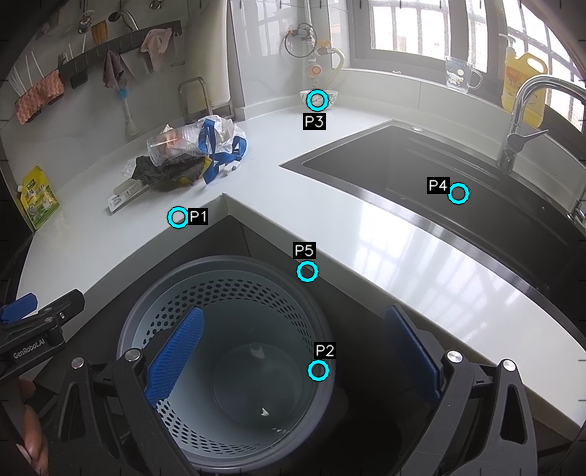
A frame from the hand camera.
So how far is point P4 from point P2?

52.9 cm

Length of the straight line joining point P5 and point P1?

17.2 cm

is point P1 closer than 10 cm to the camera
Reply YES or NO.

NO

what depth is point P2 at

19.8 cm

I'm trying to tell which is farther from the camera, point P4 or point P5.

point P4

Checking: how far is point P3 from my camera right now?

54.5 cm

